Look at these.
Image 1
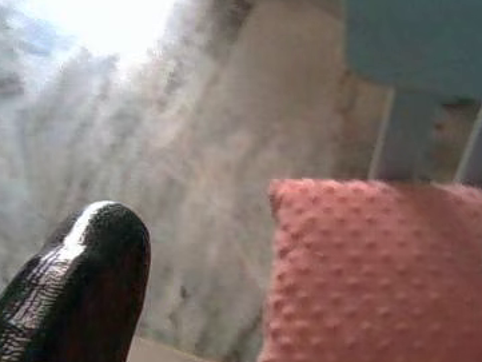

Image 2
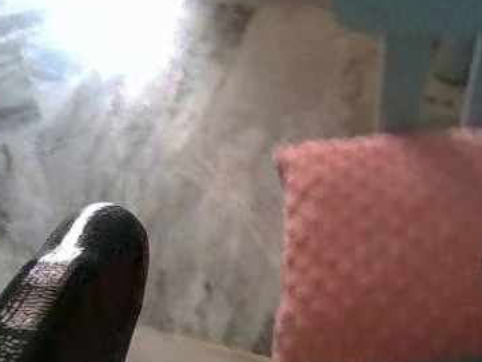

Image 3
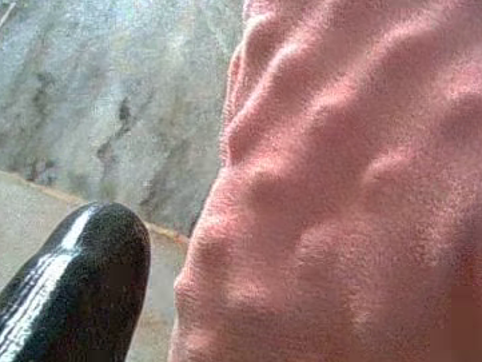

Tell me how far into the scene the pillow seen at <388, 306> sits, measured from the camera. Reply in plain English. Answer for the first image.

The pillow seen at <388, 306> is at a depth of 0.464 m.

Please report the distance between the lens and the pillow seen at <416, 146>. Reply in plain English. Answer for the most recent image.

Measured from the camera, the pillow seen at <416, 146> is 0.098 m away.

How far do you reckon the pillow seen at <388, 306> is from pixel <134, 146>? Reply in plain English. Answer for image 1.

The straight-line distance between the pillow seen at <388, 306> and pixel <134, 146> is 0.723 m.

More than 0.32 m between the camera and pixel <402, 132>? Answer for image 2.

yep

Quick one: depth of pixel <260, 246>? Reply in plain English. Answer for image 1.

The range from the camera to pixel <260, 246> is 0.938 m.

